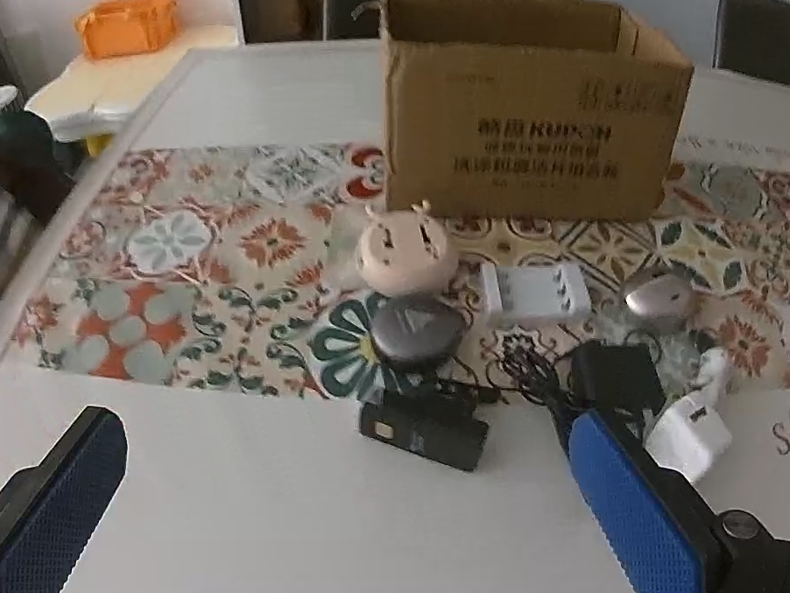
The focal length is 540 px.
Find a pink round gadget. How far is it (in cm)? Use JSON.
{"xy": [405, 250], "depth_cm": 36.6}
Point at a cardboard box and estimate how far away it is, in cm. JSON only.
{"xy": [517, 103], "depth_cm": 35.5}
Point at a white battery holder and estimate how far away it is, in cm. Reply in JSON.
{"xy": [536, 292], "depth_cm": 36.6}
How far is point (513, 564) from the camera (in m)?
0.238
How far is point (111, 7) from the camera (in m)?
1.508
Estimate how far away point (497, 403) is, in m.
0.311
